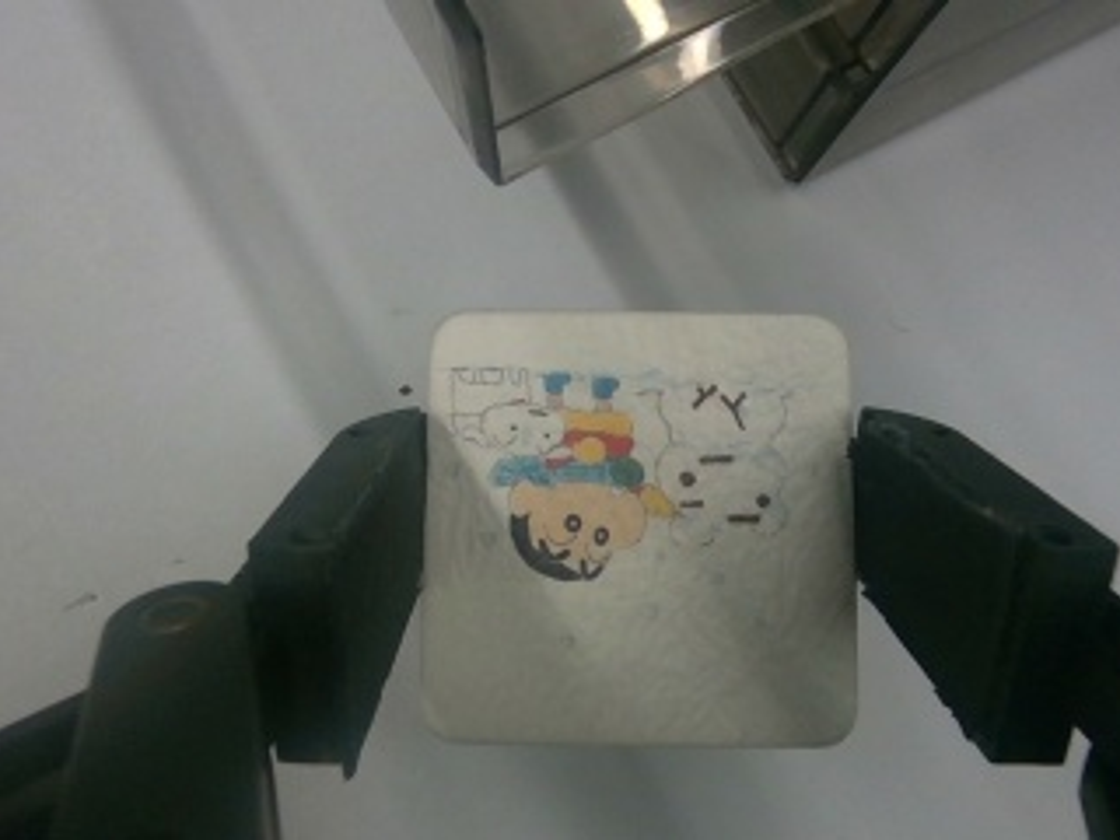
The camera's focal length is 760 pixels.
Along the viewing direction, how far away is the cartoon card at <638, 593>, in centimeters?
8.7

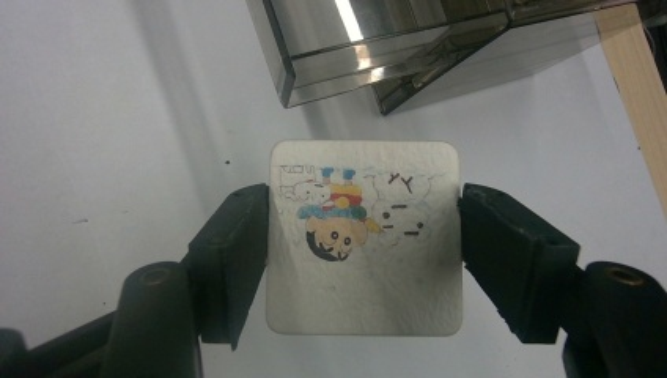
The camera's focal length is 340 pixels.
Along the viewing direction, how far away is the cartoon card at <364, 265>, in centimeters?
8.7

